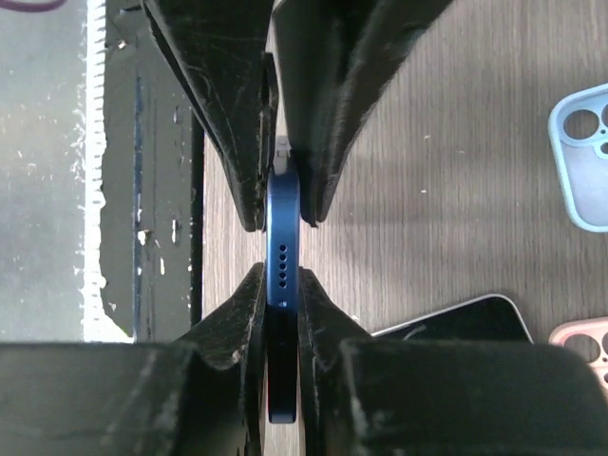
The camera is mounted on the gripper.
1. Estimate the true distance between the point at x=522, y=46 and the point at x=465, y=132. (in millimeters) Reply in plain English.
They're about 57mm apart.
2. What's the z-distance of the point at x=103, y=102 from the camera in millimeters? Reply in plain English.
It's roughly 378mm from the lens.
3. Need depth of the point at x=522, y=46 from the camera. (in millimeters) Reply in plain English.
It's roughly 242mm from the lens.
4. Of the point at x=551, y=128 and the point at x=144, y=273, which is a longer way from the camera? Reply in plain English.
The point at x=144, y=273 is more distant.
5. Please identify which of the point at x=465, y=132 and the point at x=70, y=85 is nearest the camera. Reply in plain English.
The point at x=465, y=132 is the nearer one.
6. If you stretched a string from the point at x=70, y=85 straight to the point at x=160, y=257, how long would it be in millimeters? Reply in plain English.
Best guess: 204mm.
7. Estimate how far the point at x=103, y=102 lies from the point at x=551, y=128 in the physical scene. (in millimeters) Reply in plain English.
The distance is about 363mm.
